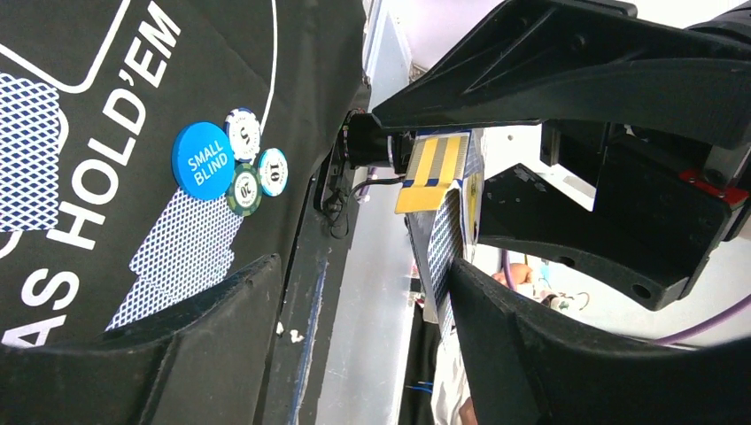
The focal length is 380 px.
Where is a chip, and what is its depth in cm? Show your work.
Position in the image: (241, 123)
Endpoints: (242, 108), (242, 161)
Size in the image = 161 - 108 = 53 px
Real size ≈ 3.9 cm
Depth = focal length × real size / size in the image = 380 × 3.9 / 53 = 28.0 cm
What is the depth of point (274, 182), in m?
0.32
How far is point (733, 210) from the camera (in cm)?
13.0
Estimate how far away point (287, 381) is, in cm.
37.9
